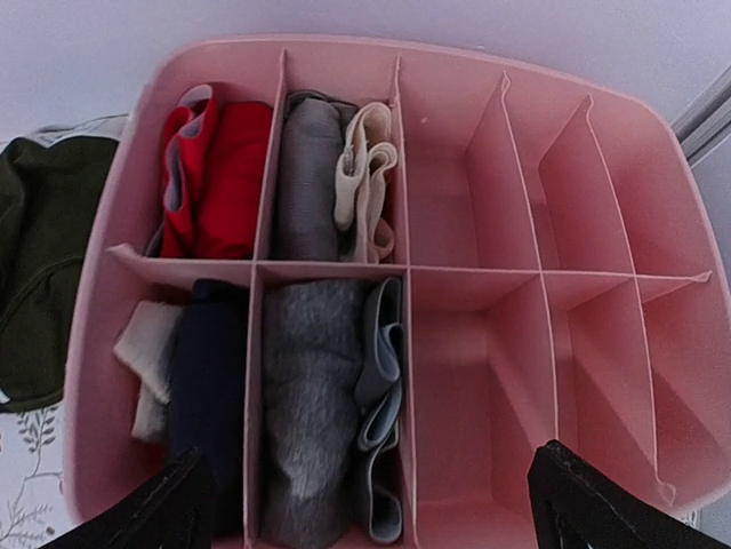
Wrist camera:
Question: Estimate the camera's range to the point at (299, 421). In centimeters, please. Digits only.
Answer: 13.8

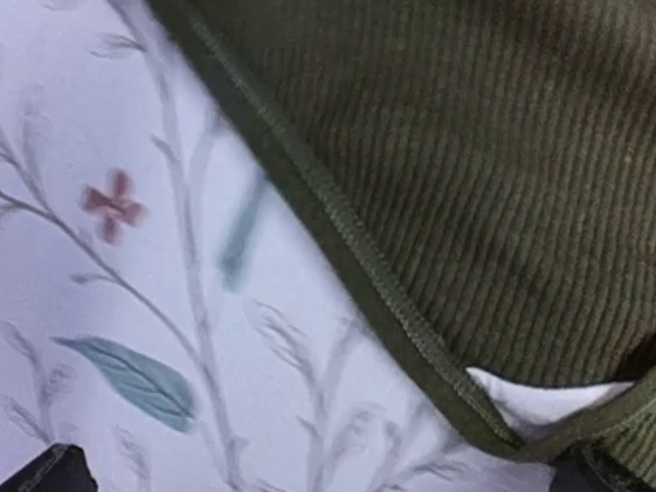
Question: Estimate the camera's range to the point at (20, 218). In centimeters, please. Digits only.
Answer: 11.1

